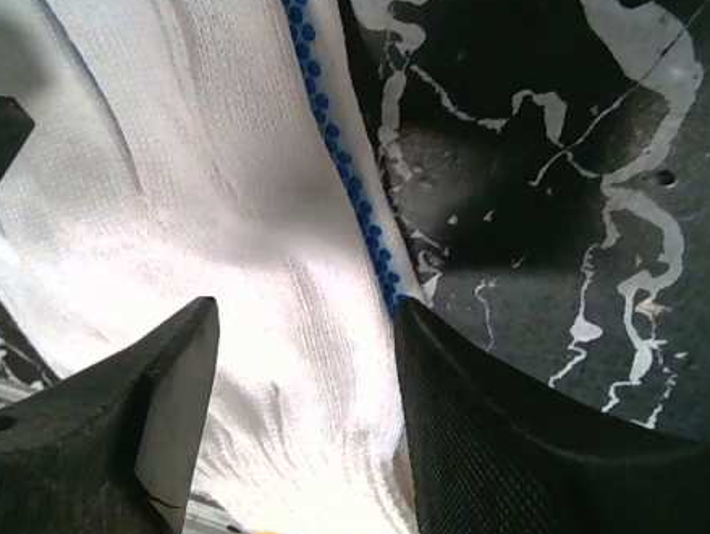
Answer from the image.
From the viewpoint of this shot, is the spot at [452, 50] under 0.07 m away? no
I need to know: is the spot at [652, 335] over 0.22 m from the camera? no
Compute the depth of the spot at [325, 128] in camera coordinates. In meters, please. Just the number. 0.134
